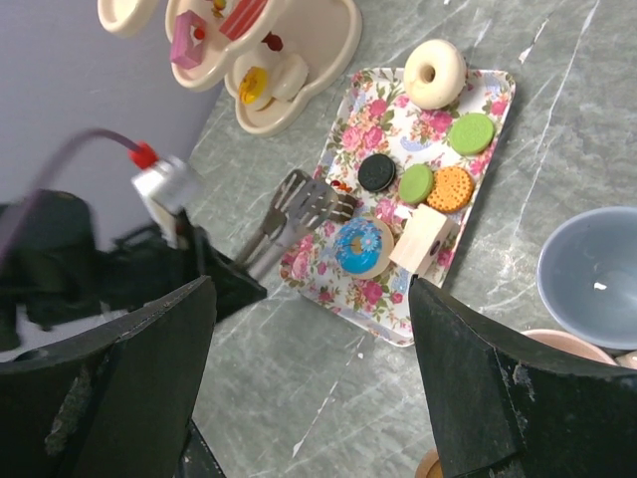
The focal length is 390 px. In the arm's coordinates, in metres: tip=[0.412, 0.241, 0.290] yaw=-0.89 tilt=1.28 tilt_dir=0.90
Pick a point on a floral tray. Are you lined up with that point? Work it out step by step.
Floral tray: pixel (379, 119)
Where the gripper would land if it went straight down: (502, 334)
Gap right in the image ≈ -0.105 m
Gap up in the image ≈ 0.263 m
Image right, in the arm's axes = (cos(yaw), sin(yaw)) = (cos(-0.89), sin(-0.89)) = (0.629, -0.777)
Image up, in the arm's axes = (-sin(yaw), cos(yaw)) = (0.777, 0.629)
Move = gap right × image right + gap up × image up = -0.105 × (0.629, -0.777) + 0.263 × (0.777, 0.629) = (0.138, 0.247) m
Target = tip + move = (0.412, 0.241) + (0.138, 0.247) = (0.550, 0.488) m
Length of the move = √(0.138² + 0.247²) = 0.283 m
Lined up (within 0.02 m)? 0.283 ≥ 0.02, so no
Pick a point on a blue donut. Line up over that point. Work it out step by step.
Blue donut: pixel (361, 233)
Where the gripper would land if it went straight down: (502, 334)
Gap right in the image ≈ -0.119 m
Gap up in the image ≈ 0.109 m
Image right, in the arm's axes = (cos(yaw), sin(yaw)) = (cos(-0.89), sin(-0.89)) = (0.629, -0.777)
Image up, in the arm's axes = (-sin(yaw), cos(yaw)) = (0.777, 0.629)
Move = gap right × image right + gap up × image up = -0.119 × (0.629, -0.777) + 0.109 × (0.777, 0.629) = (0.010, 0.161) m
Target = tip + move = (0.412, 0.241) + (0.010, 0.161) = (0.422, 0.402) m
Length of the move = √(0.010² + 0.161²) = 0.161 m
Lined up before moving (within 0.02 m)? 0.161 ≥ 0.02, so no
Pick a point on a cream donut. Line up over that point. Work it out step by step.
Cream donut: pixel (434, 77)
Where the gripper would land if it went straight down: (502, 334)
Gap right in the image ≈ -0.022 m
Gap up in the image ≈ 0.267 m
Image right, in the arm's axes = (cos(yaw), sin(yaw)) = (cos(-0.89), sin(-0.89)) = (0.629, -0.777)
Image up, in the arm's axes = (-sin(yaw), cos(yaw)) = (0.777, 0.629)
Move = gap right × image right + gap up × image up = -0.022 × (0.629, -0.777) + 0.267 × (0.777, 0.629) = (0.194, 0.185) m
Target = tip + move = (0.412, 0.241) + (0.194, 0.185) = (0.606, 0.426) m
Length of the move = √(0.194² + 0.185²) = 0.268 m
Lined up before moving (within 0.02 m)? 0.268 ≥ 0.02, so no
